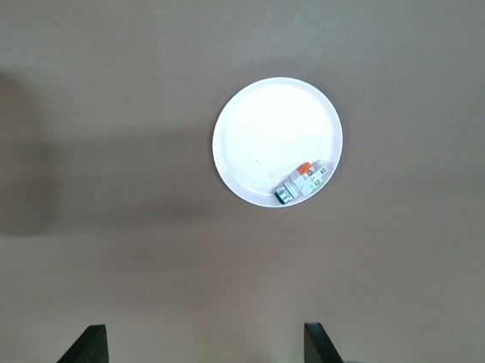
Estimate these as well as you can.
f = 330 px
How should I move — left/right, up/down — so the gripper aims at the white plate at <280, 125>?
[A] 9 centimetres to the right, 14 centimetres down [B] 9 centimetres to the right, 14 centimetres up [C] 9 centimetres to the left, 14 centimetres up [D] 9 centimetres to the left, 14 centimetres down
B
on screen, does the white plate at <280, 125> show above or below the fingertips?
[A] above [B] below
A
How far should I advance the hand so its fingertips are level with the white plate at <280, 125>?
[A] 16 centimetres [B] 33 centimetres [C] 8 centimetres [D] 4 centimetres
B
